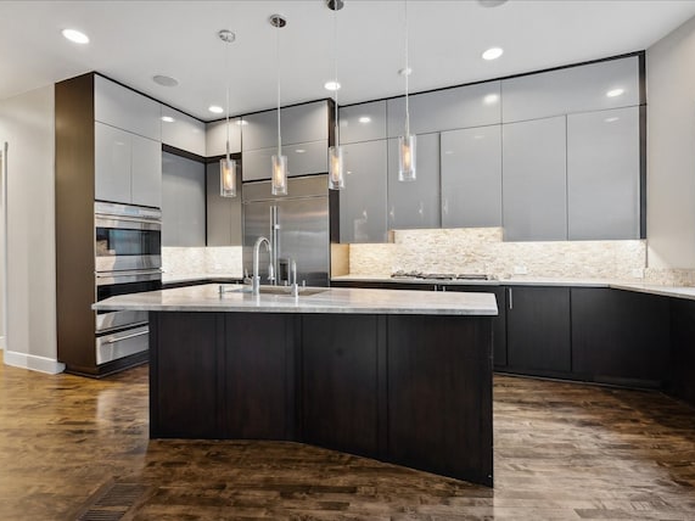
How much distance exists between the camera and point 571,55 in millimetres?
3974

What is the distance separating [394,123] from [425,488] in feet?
13.0

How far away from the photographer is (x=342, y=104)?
510 centimetres

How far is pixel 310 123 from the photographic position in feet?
16.4

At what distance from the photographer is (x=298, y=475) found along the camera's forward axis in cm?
226

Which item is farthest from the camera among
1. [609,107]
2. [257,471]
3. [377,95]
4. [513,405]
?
[377,95]

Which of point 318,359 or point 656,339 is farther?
point 656,339

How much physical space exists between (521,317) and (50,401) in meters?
4.40

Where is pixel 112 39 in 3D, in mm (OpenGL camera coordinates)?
(-2027, 1906, -3454)

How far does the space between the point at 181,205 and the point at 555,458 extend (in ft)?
16.3

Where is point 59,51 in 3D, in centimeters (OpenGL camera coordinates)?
(-262, 189, -362)

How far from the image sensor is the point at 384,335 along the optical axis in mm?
2408

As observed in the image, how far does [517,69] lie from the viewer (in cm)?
426

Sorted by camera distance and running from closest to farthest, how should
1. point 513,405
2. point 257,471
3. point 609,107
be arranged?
point 257,471
point 513,405
point 609,107

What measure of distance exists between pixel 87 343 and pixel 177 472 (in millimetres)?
2521

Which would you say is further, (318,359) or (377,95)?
(377,95)

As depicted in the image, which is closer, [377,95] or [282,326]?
[282,326]

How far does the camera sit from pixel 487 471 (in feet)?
7.14

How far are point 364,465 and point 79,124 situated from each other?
4249 millimetres

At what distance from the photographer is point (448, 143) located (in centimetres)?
466

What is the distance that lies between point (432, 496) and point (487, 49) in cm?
370

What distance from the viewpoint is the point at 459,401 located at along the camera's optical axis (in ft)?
7.36

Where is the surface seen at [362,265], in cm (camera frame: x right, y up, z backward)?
(19, -7, -547)
